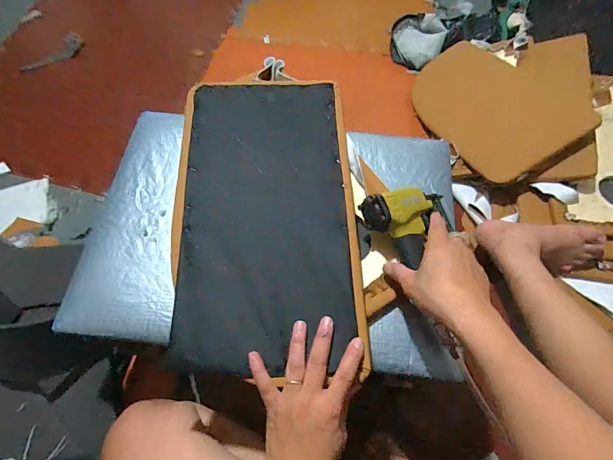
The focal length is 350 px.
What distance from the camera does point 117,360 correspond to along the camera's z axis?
674mm

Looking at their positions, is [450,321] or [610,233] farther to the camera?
[610,233]

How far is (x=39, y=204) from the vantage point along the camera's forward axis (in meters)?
0.84

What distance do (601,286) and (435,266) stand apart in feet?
1.86

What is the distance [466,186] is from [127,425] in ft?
2.70

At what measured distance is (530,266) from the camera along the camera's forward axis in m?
0.65

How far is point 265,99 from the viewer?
583 millimetres

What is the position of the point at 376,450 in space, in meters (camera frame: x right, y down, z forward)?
(0.121, 0.383, 0.613)

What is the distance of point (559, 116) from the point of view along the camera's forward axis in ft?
2.73

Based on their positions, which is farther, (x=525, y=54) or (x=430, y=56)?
(x=430, y=56)

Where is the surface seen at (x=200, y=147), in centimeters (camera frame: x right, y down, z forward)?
(-16.2, -12.6, 54.2)

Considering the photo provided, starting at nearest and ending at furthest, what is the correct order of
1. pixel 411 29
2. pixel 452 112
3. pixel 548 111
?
pixel 548 111, pixel 452 112, pixel 411 29

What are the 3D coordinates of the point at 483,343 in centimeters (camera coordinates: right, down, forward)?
(16.5, 10.6, 33.1)

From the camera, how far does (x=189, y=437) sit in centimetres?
47.5

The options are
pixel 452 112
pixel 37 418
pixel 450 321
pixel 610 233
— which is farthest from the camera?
pixel 452 112

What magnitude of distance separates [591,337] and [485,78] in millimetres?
726

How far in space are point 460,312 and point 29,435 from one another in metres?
0.63

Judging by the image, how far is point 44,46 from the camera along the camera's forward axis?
1108 mm

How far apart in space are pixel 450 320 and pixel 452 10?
1283 mm

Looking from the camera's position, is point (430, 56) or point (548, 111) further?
point (430, 56)

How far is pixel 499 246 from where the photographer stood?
0.70m

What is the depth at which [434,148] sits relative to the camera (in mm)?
605

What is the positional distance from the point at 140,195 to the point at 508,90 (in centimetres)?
92.4
